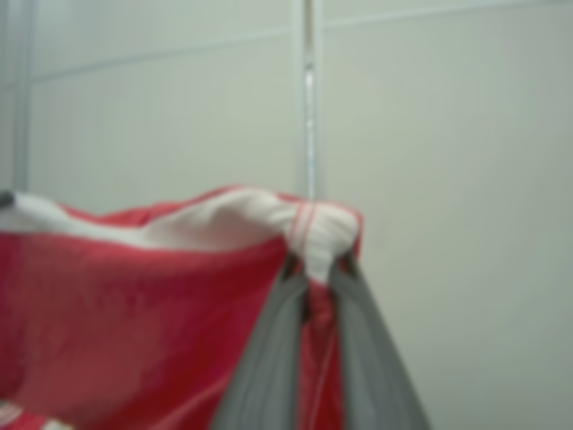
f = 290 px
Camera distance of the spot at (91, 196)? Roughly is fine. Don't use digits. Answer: Ninety-four centimetres
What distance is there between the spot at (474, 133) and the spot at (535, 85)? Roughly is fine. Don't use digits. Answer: Eighteen centimetres
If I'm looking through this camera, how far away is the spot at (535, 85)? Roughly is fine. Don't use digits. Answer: Sixty-five centimetres
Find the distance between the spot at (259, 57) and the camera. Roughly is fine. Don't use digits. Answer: Eighty-one centimetres
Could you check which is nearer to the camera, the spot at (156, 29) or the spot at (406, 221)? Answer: The spot at (406, 221)
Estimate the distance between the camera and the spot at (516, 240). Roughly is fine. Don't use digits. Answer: Sixty-five centimetres
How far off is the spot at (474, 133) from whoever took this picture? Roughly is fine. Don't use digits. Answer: Sixty-eight centimetres
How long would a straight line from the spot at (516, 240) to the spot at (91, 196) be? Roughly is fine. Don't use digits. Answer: One hundred nineteen centimetres
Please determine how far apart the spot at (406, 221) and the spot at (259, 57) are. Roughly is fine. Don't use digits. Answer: Fifty-nine centimetres
